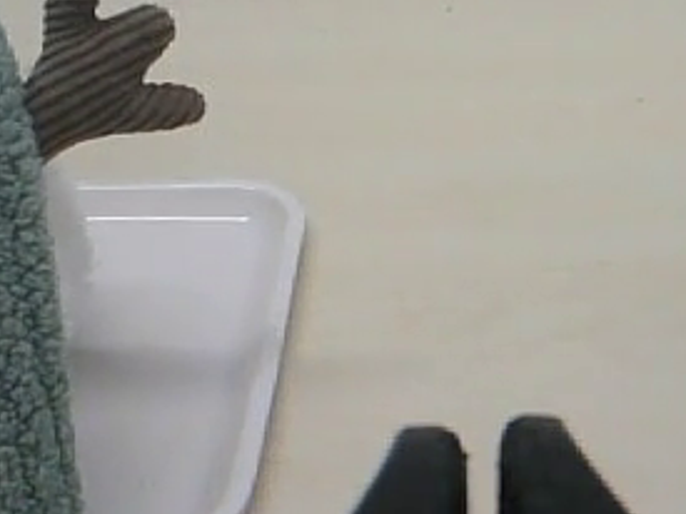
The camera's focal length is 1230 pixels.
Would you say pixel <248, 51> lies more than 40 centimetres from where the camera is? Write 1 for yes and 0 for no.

1

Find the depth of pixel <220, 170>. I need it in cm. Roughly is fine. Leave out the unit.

52

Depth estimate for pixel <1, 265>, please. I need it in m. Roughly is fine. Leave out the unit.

0.32

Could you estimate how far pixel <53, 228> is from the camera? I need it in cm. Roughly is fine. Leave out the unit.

35

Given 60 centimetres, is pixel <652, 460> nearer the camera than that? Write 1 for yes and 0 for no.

1

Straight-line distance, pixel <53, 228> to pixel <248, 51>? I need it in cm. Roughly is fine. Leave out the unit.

28

